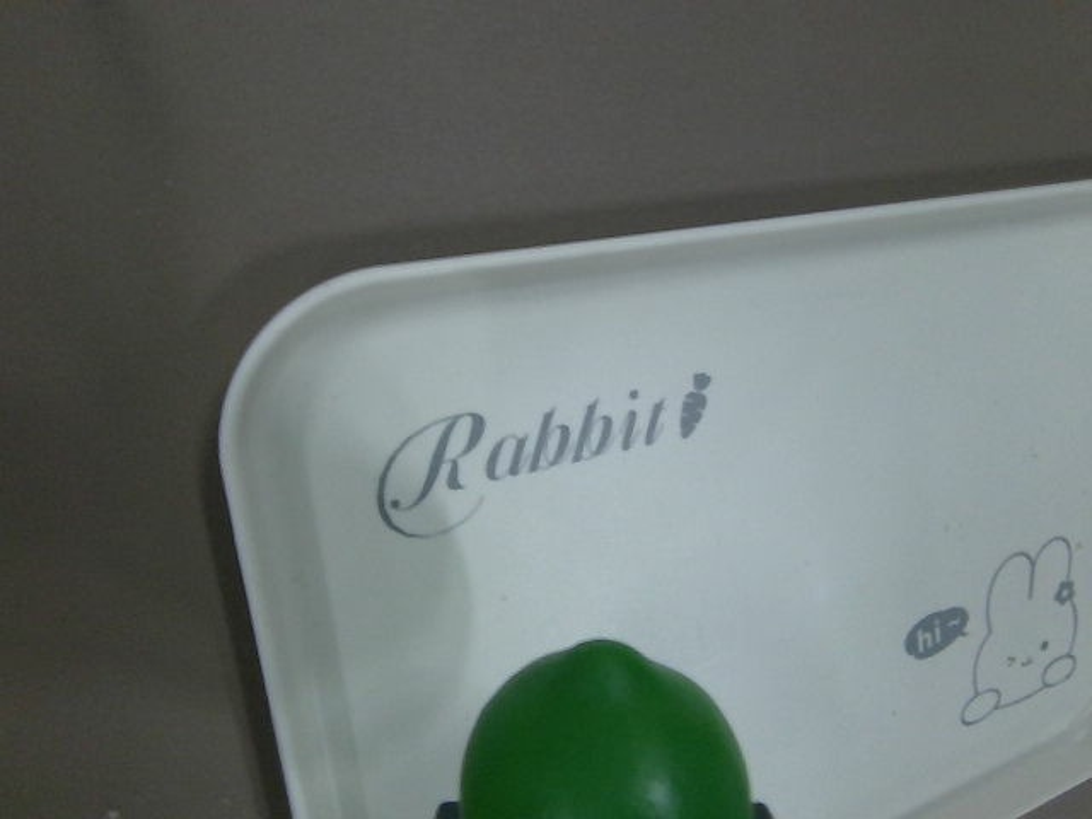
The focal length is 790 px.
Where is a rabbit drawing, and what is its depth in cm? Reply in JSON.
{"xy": [1026, 657], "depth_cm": 29.0}
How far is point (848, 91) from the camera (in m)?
0.205
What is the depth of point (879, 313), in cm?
22.4
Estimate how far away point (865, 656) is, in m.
0.255
